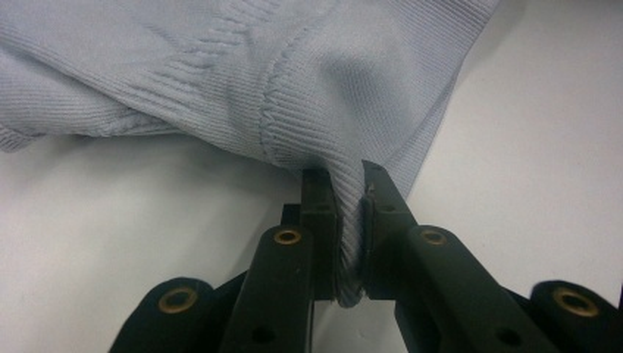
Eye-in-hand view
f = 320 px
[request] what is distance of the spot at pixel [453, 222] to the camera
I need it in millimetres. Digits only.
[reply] 118
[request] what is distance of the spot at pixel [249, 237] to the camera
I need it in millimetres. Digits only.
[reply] 114
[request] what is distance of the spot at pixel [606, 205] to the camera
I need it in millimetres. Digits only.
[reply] 122
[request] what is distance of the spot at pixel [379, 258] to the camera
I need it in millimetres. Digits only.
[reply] 78
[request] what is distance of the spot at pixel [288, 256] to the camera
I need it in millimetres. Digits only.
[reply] 65
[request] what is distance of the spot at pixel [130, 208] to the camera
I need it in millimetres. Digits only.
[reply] 117
